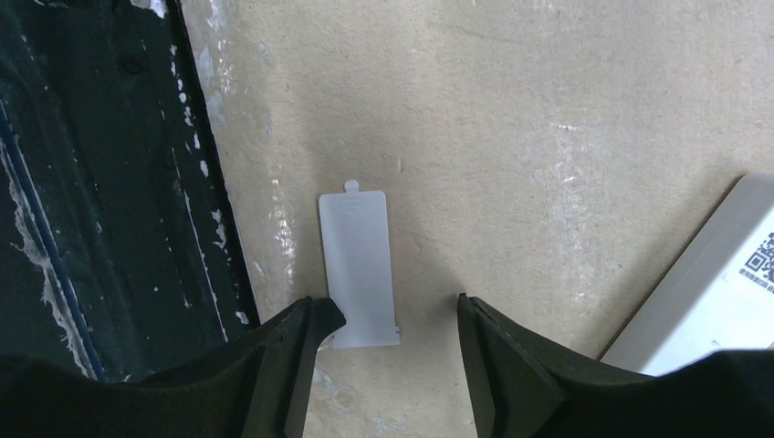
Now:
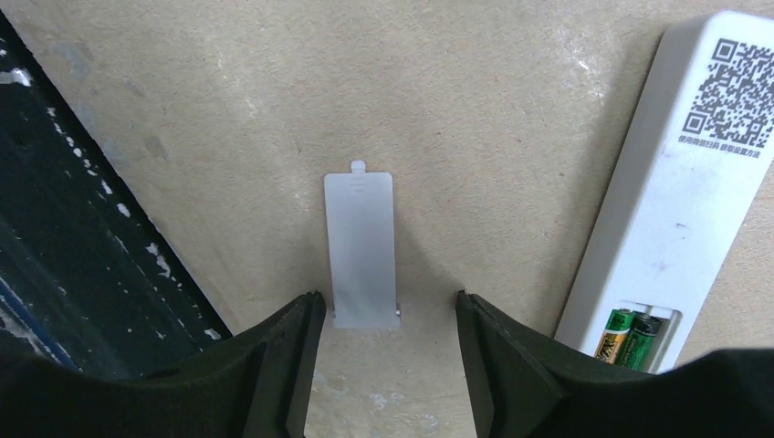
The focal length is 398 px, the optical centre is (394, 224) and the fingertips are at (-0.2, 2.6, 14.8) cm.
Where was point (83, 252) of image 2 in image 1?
[141, 196]
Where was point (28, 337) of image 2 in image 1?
[43, 265]
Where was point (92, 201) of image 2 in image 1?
[176, 149]
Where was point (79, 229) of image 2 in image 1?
[148, 172]
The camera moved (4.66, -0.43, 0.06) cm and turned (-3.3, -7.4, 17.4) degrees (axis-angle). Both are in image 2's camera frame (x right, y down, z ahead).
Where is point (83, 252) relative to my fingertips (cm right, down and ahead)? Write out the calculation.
Same point in image 1: (141, 196)
Lens distortion: small
Without the rotation = (141, 196) rotated by (3.3, 7.4, -17.4) degrees = (207, 240)
Disparity in x = 207 - 83 = 124 px
Pixels from centre = 207 - 394 = -187 px
Depth = (focal length * move right - pixels from centre * move ahead) / disparity = (398 * 4.66 - (-187) * 0.06) / 124 = (1854.68 - (-11.22)) / 124 = 1865.9 / 124 = 15.0 cm
Right of the camera ~ -11.9 cm
Down from the camera ~ 1.1 cm
From the fingertips = (right, down, depth) - fingertips = (-11.9, 1.1, 15.0) - (-0.2, 2.6, 14.8) = (-11.7, -1.5, 0.2) cm
Is that point where the fingertips would close? no
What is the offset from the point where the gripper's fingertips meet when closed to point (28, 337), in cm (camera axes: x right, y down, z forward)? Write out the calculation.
Same point in image 1: (43, 265)
Lens distortion: small
Without the rotation = (43, 265) rotated by (3.3, 7.4, -17.4) degrees = (149, 325)
Disparity in x = 149 - 28 = 121 px
Pixels from centre = 149 - 394 = -245 px
Depth = (focal length * move right - pixels from centre * move ahead) / disparity = (398 * 4.66 - (-245) * 0.06) / 121 = (1854.68 - (-14.7)) / 121 = 1869.38 / 121 = 15.4 cm
Right of the camera ~ -14.4 cm
Down from the camera ~ 4.4 cm
From the fingertips = (right, down, depth) - fingertips = (-14.4, 4.4, 15.4) - (-0.2, 2.6, 14.8) = (-14.2, 1.8, 0.6) cm
Is that point where the fingertips would close? no
